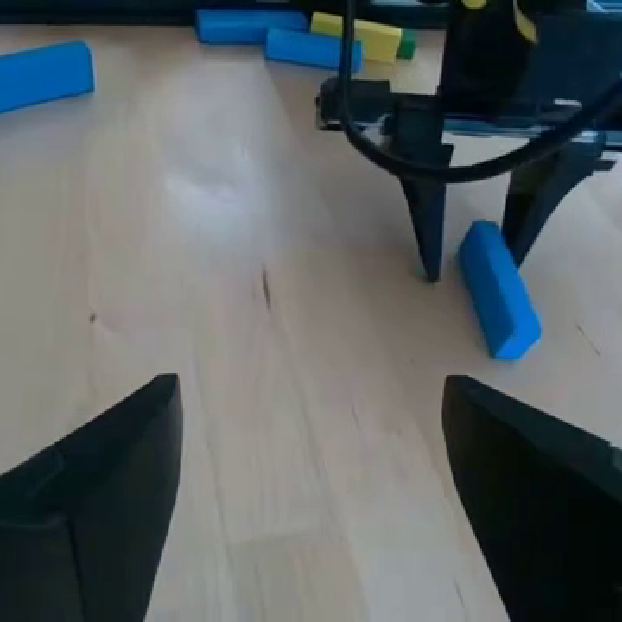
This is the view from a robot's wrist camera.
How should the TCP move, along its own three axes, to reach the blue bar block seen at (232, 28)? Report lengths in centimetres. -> left by 3.5 cm; up by 10.7 cm; forward by 39.5 cm
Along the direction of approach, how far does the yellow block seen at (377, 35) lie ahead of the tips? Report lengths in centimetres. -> approx. 40.3 cm
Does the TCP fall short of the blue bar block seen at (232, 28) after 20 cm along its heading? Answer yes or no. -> yes
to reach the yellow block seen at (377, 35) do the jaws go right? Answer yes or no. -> yes
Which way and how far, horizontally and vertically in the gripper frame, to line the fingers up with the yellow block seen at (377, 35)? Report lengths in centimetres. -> right by 8.1 cm; up by 10.3 cm
